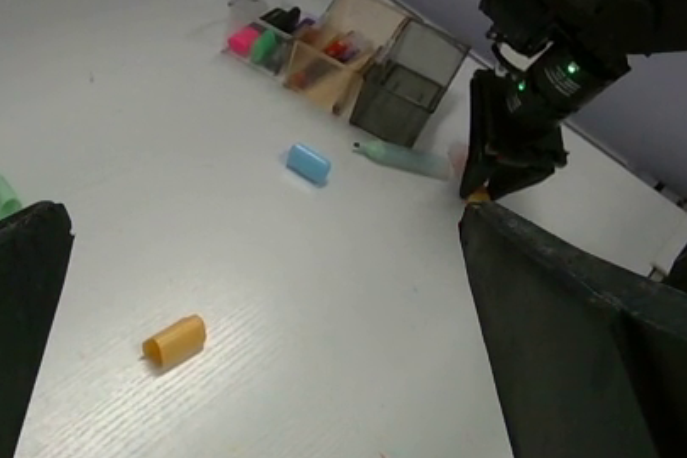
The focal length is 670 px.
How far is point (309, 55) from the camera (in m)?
0.711
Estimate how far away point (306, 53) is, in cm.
71.1
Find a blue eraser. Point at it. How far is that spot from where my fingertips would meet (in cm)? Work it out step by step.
Where the fingertips would meet: at (263, 214), depth ≈ 14.9 cm
Blue eraser: at (306, 161), depth ≈ 63.2 cm
Ahead = object depth - fingertip depth = 63.2 - 14.9 = 48.3 cm
Right of the fingertips ≈ 2.1 cm
Down from the fingertips ≈ 0.3 cm
Total distance = √(ahead² + right² + down²) = √(48.3² + 2.1² + 0.3²) = 48.3 cm
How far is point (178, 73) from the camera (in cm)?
69.9
